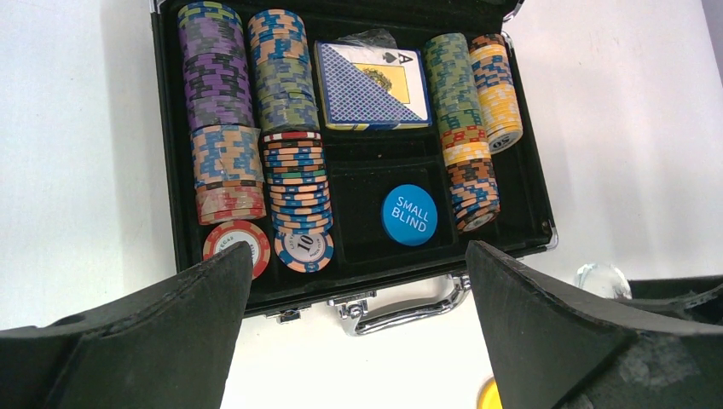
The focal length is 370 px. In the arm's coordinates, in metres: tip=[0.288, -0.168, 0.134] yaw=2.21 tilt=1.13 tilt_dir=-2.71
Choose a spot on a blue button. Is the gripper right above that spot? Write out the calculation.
Blue button: pixel (407, 208)
Going straight down, the gripper lands at: (301, 261)
Error right in the image ≈ 0.089 m
Error up in the image ≈ 0.045 m
Image right, in the arm's axes = (cos(yaw), sin(yaw)) = (cos(2.21), sin(2.21)) = (-0.597, 0.803)
Image up, in the arm's axes = (-sin(yaw), cos(yaw)) = (-0.803, -0.597)
Move = error right * image right + error up * image up = 0.089 * (-0.597, 0.803) + 0.045 * (-0.803, -0.597) = (-0.089, 0.045) m
New position = tip + move = (0.288, -0.168) + (-0.089, 0.045) = (0.199, -0.123) m
Distance to move = sqrt((-0.089)^2 + 0.045^2) = 0.100 m
Lined up (within 0.02 m)? 0.100 >= 0.02, so no
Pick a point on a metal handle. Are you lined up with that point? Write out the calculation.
Metal handle: pixel (360, 325)
Going straight down, the gripper lands at: (301, 261)
Error right in the image ≈ 0.052 m
Error up in the image ≈ -0.045 m
Image right, in the arm's axes = (cos(yaw), sin(yaw)) = (cos(2.21), sin(2.21)) = (-0.597, 0.803)
Image up, in the arm's axes = (-sin(yaw), cos(yaw)) = (-0.803, -0.597)
Move = error right * image right + error up * image up = 0.052 * (-0.597, 0.803) + (-0.045) * (-0.803, -0.597) = (0.005, 0.069) m
New position = tip + move = (0.288, -0.168) + (0.005, 0.069) = (0.293, -0.099) m
Distance to move = sqrt(0.005^2 + 0.069^2) = 0.069 m
Lined up (within 0.02 m)? 0.069 >= 0.02, so no
